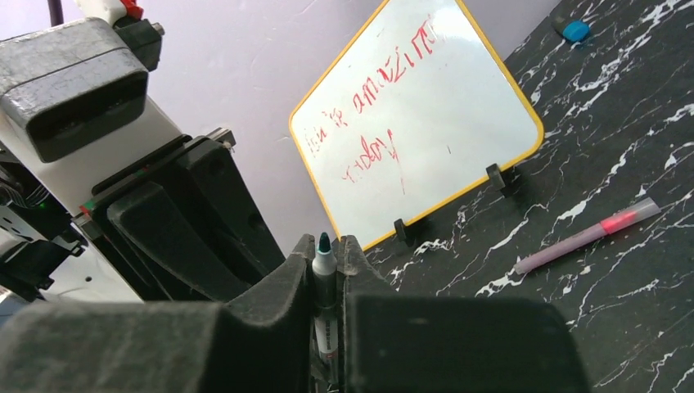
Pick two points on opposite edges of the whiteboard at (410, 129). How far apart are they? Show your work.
Real size ≈ 27.0 cm
Edges: (356, 35), (451, 199)
Apparent size = √((451 - 356)² + (199 - 35)²) = 190 px
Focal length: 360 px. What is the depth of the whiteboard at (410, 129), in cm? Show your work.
Depth = focal length × real size / apparent size = 360 × 27.0 / 190 = 51.2 cm
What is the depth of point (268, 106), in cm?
67.1
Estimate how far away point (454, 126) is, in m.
0.433
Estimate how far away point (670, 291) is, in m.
0.237
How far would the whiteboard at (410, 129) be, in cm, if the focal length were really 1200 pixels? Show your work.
Depth = focal length × real size / apparent size = 1200 × 27.0 / 190 = 170.5 cm
